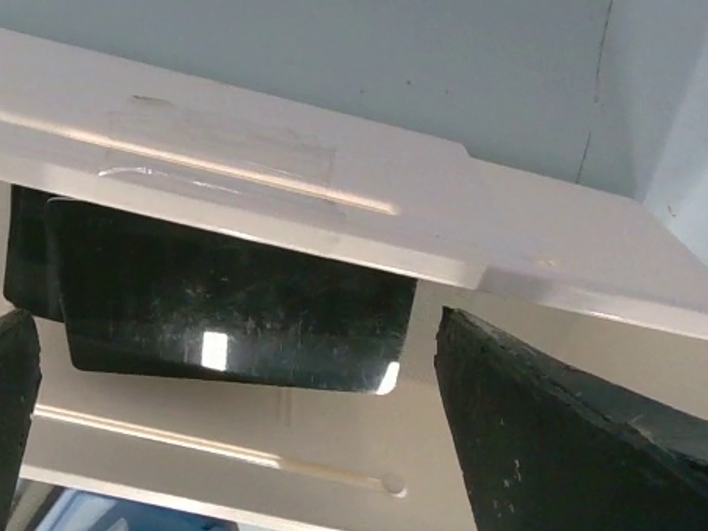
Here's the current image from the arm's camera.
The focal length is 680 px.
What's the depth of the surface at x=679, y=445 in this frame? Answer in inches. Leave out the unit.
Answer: 3.3
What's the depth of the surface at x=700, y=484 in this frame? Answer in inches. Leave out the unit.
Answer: 2.8
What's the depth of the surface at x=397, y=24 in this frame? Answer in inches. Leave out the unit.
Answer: 6.4
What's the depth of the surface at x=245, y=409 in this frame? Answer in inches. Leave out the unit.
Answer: 7.6
